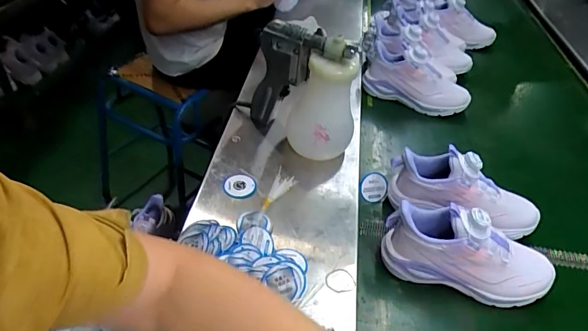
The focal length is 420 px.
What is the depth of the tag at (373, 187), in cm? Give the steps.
Edges: (373, 171), (373, 203)
Real size across the view ≈ 5.0 cm
Size in the image = 203 - 171 = 32 px
Distance = focal length * real size / size in the image = 420 * 5.0 / 32 = 65.6 cm
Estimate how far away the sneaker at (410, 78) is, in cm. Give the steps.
Edges: (369, 61), (471, 97)
Real size across the view ≈ 22.0 cm
Size in the image = sqrt((471 - 369)^2 + (97 - 61)^2) = 108 px
Distance = focal length * real size / size in the image = 420 * 22.0 / 108 = 85.6 cm
